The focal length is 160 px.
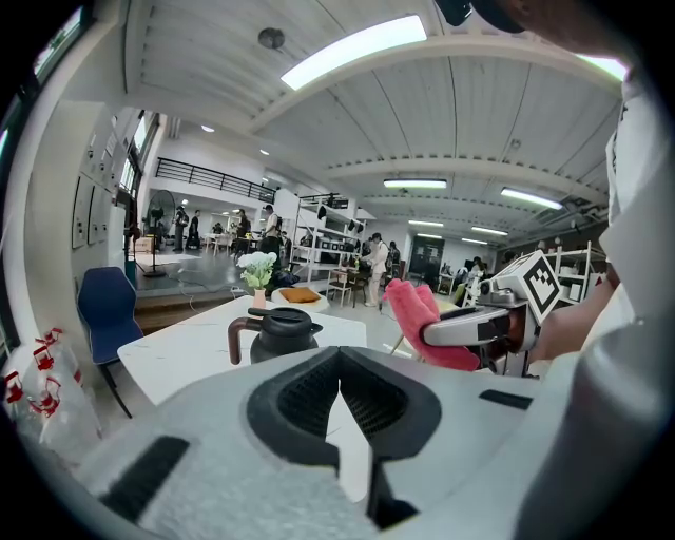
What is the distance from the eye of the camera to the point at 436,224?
15.844ft

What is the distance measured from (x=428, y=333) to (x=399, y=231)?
563.9cm

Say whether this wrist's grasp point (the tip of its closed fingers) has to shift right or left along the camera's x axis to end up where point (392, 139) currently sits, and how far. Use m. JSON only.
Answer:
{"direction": "right", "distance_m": 0.859}

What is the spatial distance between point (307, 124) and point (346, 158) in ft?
3.73

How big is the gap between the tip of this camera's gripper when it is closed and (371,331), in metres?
2.39

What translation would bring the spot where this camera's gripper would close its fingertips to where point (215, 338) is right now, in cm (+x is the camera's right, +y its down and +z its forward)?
(-42.6, 18.8, 33.4)

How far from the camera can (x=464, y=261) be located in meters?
4.83

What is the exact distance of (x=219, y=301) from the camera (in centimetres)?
190.6

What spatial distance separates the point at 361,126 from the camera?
1.82m

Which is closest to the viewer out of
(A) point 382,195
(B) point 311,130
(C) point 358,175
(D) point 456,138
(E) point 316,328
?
(E) point 316,328

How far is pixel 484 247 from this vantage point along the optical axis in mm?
4602

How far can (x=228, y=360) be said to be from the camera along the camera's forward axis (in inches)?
14.56

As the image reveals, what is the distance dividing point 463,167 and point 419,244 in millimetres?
3503

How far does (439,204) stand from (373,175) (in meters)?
2.25

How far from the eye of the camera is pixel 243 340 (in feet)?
1.56

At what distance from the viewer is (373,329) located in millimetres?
2347

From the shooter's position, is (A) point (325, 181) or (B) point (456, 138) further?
(A) point (325, 181)

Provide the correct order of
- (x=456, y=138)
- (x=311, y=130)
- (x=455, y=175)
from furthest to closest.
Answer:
(x=455, y=175) > (x=311, y=130) > (x=456, y=138)

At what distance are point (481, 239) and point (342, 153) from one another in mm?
5601

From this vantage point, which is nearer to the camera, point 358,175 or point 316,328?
point 316,328

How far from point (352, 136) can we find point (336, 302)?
118.44 inches

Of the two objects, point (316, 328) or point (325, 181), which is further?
point (325, 181)

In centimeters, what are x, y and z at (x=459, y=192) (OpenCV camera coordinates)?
(292.7, -181.7, 304.5)

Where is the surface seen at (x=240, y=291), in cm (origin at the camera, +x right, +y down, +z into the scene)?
(-154.5, 37.9, 232.1)

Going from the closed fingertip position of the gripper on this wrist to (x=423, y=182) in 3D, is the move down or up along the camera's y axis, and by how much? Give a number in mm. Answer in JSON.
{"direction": "up", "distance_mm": 1606}

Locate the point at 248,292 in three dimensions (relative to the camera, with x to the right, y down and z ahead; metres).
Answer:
(-1.465, 0.407, 2.416)

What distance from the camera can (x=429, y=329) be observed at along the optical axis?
0.16 m
